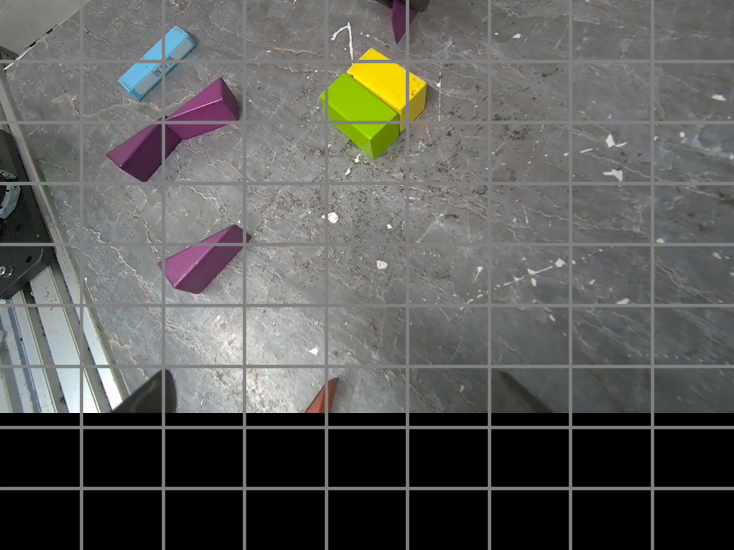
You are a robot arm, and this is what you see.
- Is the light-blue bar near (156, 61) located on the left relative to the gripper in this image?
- yes
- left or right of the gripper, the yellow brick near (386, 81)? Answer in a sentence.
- To reach the yellow brick near (386, 81), the hand has to go right.
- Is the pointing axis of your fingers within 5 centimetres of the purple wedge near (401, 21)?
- no
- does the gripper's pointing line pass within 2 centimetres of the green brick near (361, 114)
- no
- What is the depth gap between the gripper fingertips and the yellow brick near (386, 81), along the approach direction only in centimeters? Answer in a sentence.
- The axial distance from the jaws to the yellow brick near (386, 81) is 19.6 centimetres.
